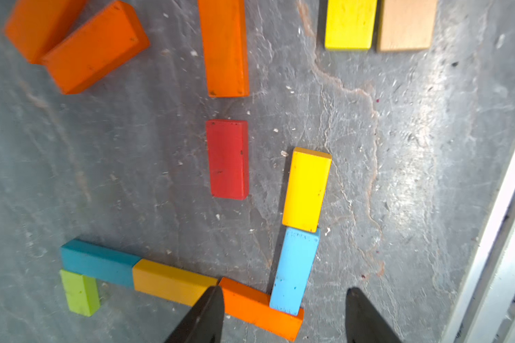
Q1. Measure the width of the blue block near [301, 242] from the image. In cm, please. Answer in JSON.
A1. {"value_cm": 2.9}

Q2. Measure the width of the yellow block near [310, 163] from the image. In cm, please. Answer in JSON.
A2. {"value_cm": 2.8}

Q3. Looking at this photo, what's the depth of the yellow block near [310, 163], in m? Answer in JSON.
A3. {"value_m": 0.171}

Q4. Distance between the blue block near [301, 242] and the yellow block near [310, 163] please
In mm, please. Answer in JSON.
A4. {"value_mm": 65}

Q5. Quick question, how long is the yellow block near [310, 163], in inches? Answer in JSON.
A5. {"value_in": 2.4}

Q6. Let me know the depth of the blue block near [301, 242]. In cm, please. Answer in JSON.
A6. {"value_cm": 19.2}

